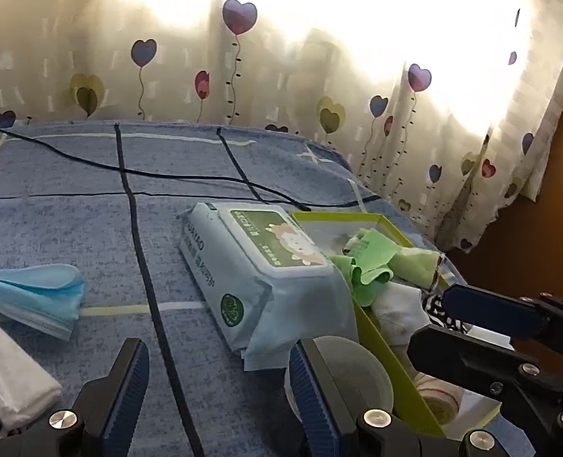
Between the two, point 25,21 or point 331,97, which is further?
point 331,97

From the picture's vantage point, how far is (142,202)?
1.183ft

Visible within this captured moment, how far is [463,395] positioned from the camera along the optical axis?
0.247 metres

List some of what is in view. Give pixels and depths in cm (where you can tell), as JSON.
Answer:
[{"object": "green tray", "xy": [393, 362]}, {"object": "wipes pack", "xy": [267, 284], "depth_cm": 24.0}, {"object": "blue face mask", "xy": [33, 296], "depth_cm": 20.4}]

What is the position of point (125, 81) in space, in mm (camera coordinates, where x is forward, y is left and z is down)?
(502, 232, -233)

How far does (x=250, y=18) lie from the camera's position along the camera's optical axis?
561 millimetres

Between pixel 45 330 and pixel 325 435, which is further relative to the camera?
pixel 45 330

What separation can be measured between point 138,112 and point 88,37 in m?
0.155

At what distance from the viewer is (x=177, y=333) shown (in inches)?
10.15

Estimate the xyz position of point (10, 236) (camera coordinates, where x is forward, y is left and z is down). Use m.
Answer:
(0.264, 0.239, 0.004)

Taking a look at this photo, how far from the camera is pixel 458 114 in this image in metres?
0.813

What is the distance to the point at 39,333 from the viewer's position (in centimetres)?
20.9

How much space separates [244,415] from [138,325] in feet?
0.337

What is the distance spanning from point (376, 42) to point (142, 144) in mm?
498

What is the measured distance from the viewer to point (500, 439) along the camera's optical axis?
0.271m

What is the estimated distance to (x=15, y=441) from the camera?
5.7 centimetres

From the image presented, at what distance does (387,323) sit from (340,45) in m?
0.558

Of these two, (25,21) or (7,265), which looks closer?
(7,265)
